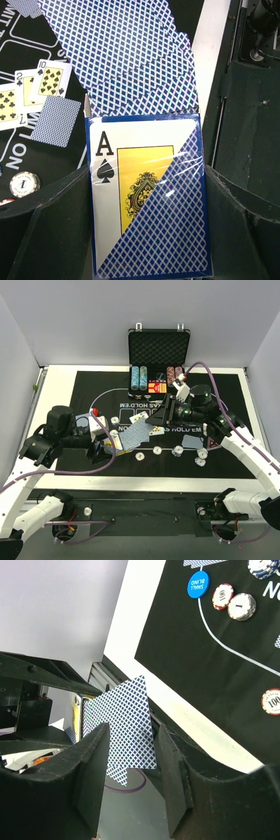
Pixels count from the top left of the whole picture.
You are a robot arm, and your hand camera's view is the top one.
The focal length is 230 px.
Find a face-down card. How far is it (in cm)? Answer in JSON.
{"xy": [56, 121], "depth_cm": 40.1}
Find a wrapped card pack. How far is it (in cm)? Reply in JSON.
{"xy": [147, 198], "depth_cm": 12.4}
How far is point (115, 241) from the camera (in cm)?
11.9
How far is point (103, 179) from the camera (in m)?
0.109
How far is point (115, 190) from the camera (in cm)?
12.1
